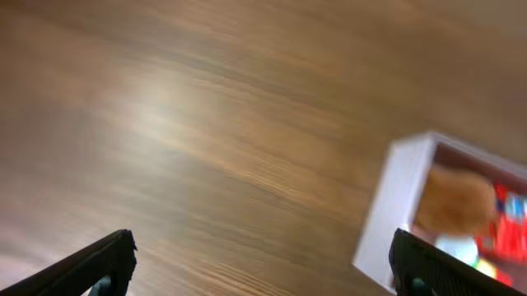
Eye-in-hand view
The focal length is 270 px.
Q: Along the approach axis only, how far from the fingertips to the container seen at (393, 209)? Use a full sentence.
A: The approach depth from the fingertips to the container seen at (393, 209) is about 19.0 centimetres.
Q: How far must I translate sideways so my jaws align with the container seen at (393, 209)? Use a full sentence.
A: With respect to the gripper tips, the lateral displacement of the container seen at (393, 209) is 16.0 centimetres right.
